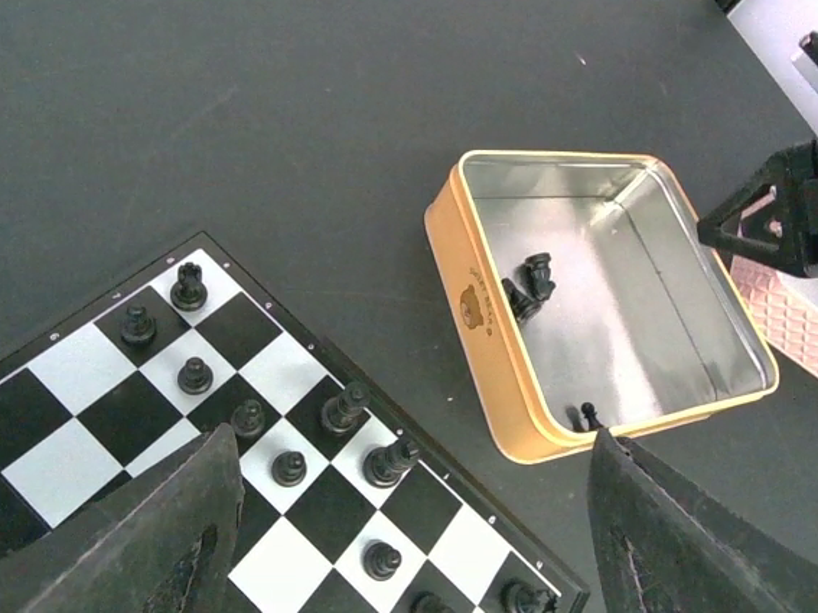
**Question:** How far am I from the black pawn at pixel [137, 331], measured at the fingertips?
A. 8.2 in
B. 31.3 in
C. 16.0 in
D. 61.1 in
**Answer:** A

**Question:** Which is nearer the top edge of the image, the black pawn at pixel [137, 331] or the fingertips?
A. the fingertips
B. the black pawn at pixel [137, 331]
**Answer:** B

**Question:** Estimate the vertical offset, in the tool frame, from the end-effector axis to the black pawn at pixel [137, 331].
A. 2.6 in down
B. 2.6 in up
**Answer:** A

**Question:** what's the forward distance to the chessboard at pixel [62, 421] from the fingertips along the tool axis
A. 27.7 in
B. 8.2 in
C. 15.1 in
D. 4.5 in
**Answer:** D

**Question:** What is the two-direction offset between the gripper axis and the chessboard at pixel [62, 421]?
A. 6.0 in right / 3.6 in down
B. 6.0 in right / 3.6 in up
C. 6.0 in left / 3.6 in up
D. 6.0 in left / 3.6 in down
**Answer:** D

